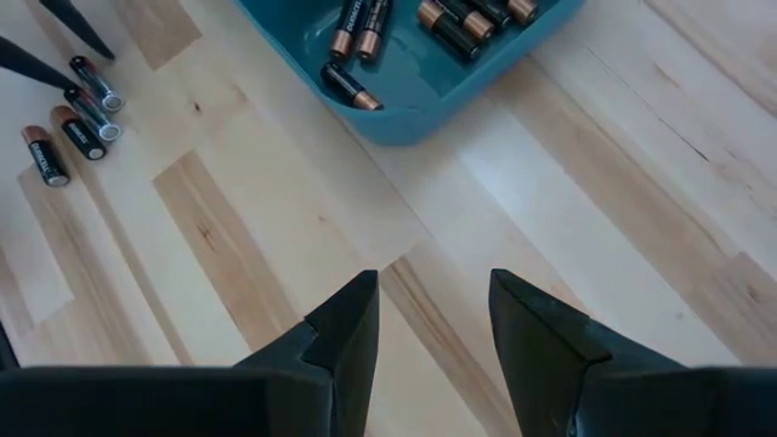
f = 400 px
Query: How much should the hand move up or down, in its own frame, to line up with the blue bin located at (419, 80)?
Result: The TCP, moving up or down in the gripper's own frame to center on the blue bin located at (419, 80), needs to go 5.3 centimetres up.
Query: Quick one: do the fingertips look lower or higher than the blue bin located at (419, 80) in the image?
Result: In the image, the fingertips appear lower than the blue bin located at (419, 80).
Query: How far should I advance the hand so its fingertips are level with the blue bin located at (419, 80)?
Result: Approx. 17.9 centimetres.
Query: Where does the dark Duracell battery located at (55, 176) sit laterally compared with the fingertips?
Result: Should be 25.3 centimetres left.
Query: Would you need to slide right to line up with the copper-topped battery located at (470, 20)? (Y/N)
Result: Y
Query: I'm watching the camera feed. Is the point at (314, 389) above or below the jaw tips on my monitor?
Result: The point at (314, 389) appears below the jaw tips in the photo.
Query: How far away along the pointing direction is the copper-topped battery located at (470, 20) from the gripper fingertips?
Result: 18.1 centimetres.
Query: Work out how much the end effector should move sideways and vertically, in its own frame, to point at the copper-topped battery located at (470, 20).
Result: It's 3.7 centimetres right and 8.9 centimetres up in the gripper's frame.
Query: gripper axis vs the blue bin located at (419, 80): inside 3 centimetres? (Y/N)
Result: N
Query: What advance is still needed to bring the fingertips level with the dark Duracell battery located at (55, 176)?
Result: Approximately 17.6 centimetres.
